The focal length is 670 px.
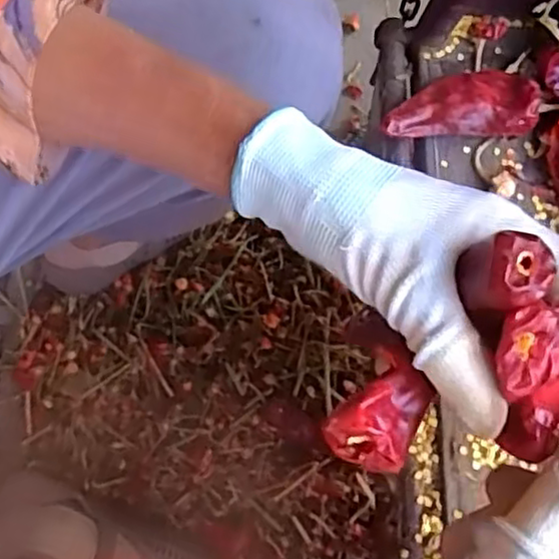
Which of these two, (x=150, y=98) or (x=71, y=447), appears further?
(x=71, y=447)

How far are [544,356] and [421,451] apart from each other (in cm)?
13.1

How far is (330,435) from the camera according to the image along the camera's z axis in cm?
24.6

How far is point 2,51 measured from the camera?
311mm

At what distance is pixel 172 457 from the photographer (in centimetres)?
70.6

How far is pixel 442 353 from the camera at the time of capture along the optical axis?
0.777 feet

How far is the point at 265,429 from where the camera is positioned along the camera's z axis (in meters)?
0.689

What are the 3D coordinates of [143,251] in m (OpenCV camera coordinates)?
(-0.136, -0.031, 0.681)

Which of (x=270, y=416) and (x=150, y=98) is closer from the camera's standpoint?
(x=150, y=98)

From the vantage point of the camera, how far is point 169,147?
30.1 cm

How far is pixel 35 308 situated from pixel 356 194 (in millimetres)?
551

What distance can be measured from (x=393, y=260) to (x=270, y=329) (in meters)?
0.407

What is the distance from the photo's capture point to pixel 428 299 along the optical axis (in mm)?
243

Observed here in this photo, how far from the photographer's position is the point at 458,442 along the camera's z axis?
0.340 m

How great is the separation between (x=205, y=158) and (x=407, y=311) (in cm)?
11.2

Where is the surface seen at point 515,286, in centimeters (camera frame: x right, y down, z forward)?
(7.7, 0.1, 22.3)

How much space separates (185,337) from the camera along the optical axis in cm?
69.7

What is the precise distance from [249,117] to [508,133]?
15.0cm

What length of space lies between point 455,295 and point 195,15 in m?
0.202

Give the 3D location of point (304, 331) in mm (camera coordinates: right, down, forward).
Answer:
(23, 44, 636)
